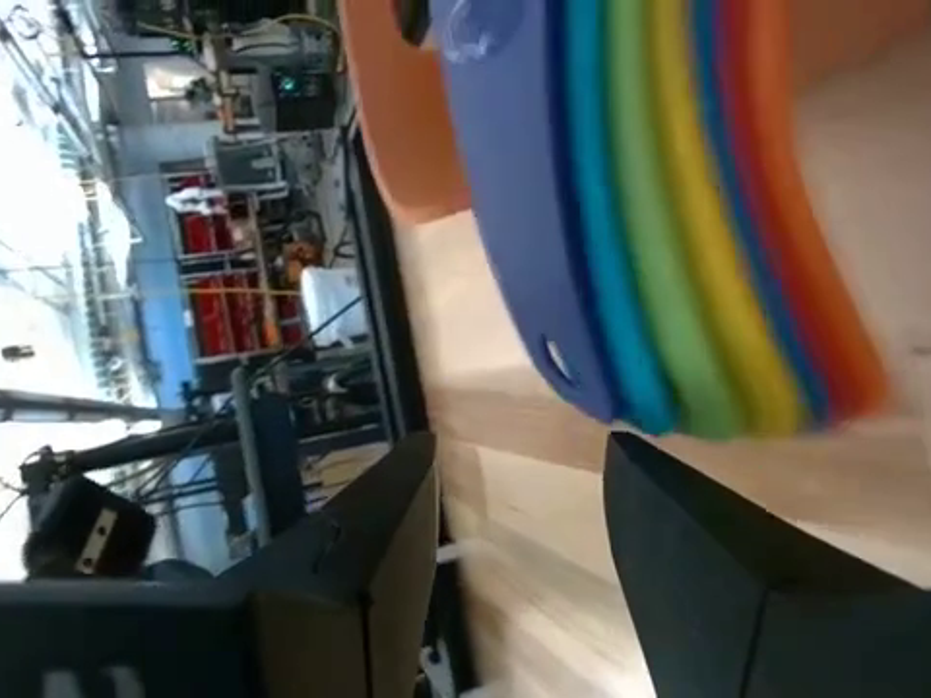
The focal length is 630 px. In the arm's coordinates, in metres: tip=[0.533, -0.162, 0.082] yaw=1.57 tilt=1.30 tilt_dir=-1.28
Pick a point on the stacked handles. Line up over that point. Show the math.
Stacked handles: pixel (641, 396)
Spot straight below the gripper: (874, 385)
Offset right in the picture ≈ 0.009 m, ignoring height (the point only appears left of the landing spot because of the viewpoint)
Offset up in the picture ≈ 0.020 m
Picture right, in the arm's axes = (cos(yaw), sin(yaw)) = (cos(1.57), sin(1.57)) = (0.001, 1.000)
Picture up, in the arm's axes = (-sin(yaw), cos(yaw)) = (-1.000, 0.001)
Move = offset right * picture right + offset up * picture up = 0.009 * (0.001, 1.000) + 0.020 * (-1.000, 0.001) = (-0.020, 0.009) m
Goal = tip + move = (0.533, -0.162) + (-0.020, 0.009) = (0.513, -0.153) m
Distance to move = sqrt((-0.020)^2 + 0.009^2) = 0.022 m
Lined up to begin with (within 0.02 m)? 0.022 >= 0.02, so no
